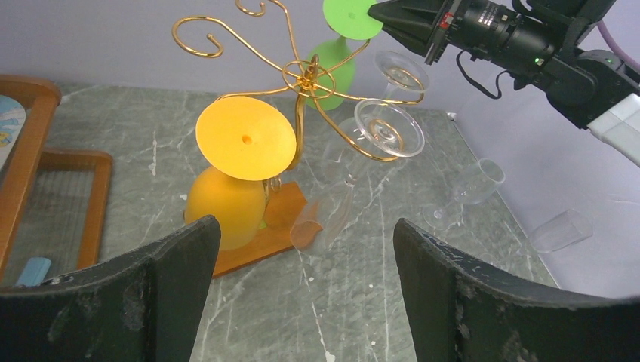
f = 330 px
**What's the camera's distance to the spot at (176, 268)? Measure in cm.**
10.2 centimetres

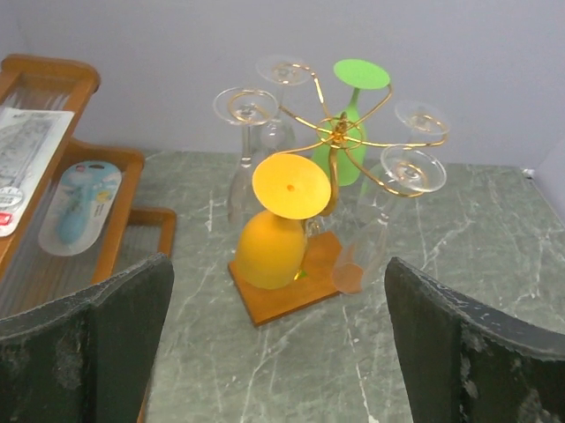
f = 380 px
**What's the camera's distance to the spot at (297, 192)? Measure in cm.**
35.8 centimetres

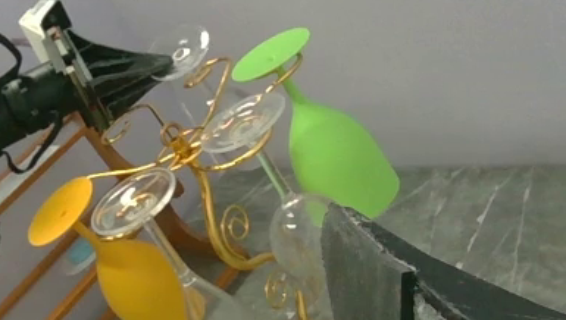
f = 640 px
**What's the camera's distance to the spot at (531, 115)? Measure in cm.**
77.5 centimetres

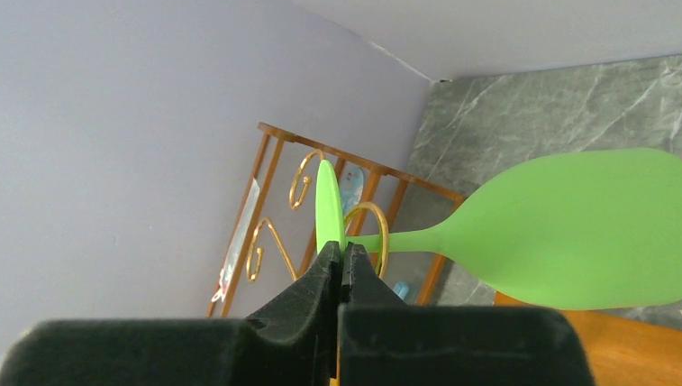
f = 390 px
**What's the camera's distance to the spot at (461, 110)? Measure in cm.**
66.7 centimetres

